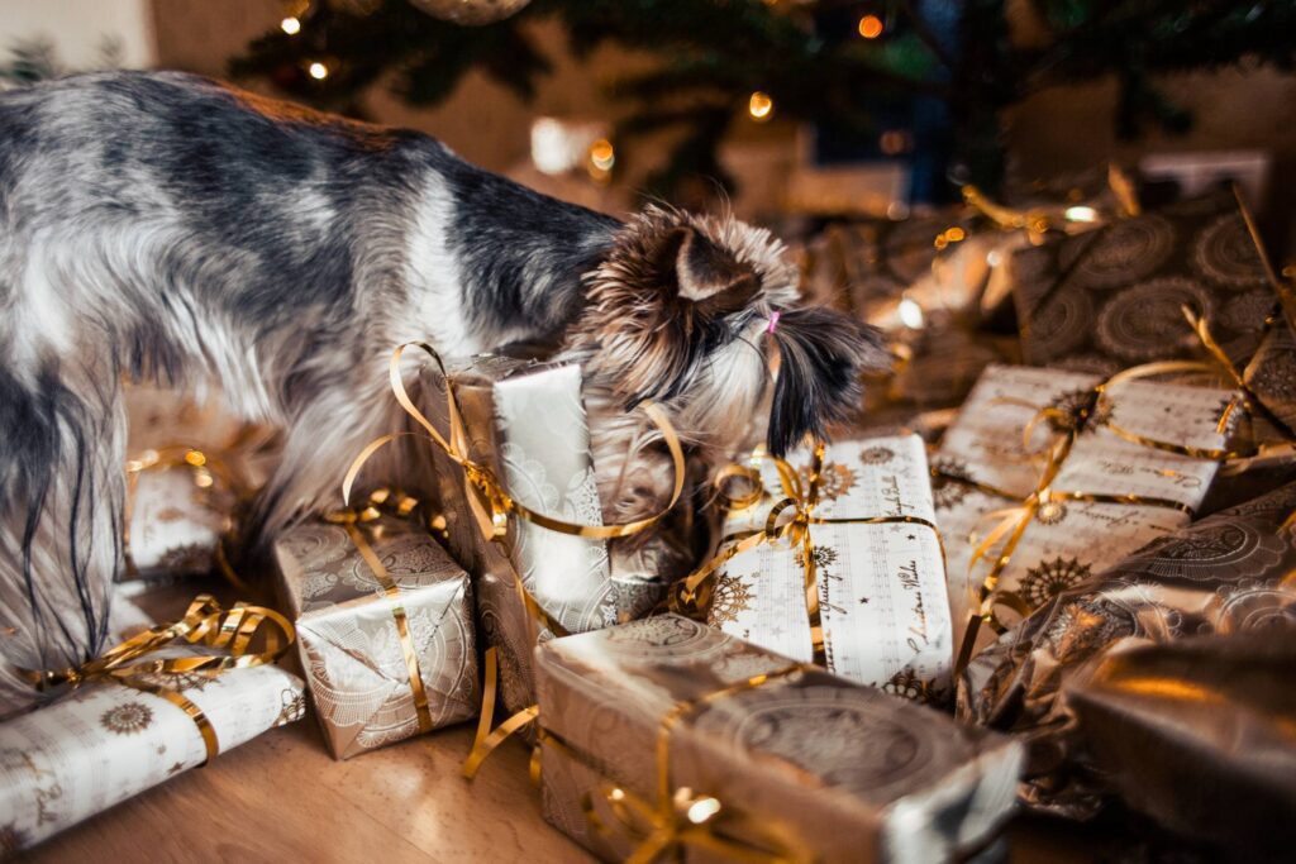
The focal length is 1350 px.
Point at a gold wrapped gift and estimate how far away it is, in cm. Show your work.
Position in the image: (529, 507)
Opposite edges: (485, 356), (534, 700)
Size in the image = sqrt((534 - 485)**2 + (700 - 356)**2) = 347 px
Actual size ~ 17.0 cm
Depth = focal length * actual size / size in the image = 1350 * 17.0 / 347 = 66.1 cm
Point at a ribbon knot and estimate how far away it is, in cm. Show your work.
Position in the image: (190, 631)
Opposite edges: (37, 688), (292, 631)
Size in the image = sqrt((292 - 37)**2 + (688 - 631)**2) = 261 px
Actual size ~ 14.0 cm
Depth = focal length * actual size / size in the image = 1350 * 14.0 / 261 = 72.4 cm
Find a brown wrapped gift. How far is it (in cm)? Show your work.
Position in the image: (1142, 287)
Opposite edges: (1018, 314), (1261, 265)
Size in the image = sqrt((1261 - 1018)**2 + (314 - 265)**2) = 248 px
Actual size ~ 16.4 cm
Depth = focal length * actual size / size in the image = 1350 * 16.4 / 248 = 89.3 cm
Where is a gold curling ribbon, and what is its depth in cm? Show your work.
Position in the image: (487, 480)
Opposite edges: (373, 440), (668, 510)
Size in the image = sqrt((668 - 373)**2 + (510 - 440)**2) = 303 px
Actual size ~ 15.0 cm
Depth = focal length * actual size / size in the image = 1350 * 15.0 / 303 = 66.8 cm
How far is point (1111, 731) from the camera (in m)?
0.56
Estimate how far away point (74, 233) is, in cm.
73.1
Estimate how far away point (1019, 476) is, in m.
0.83
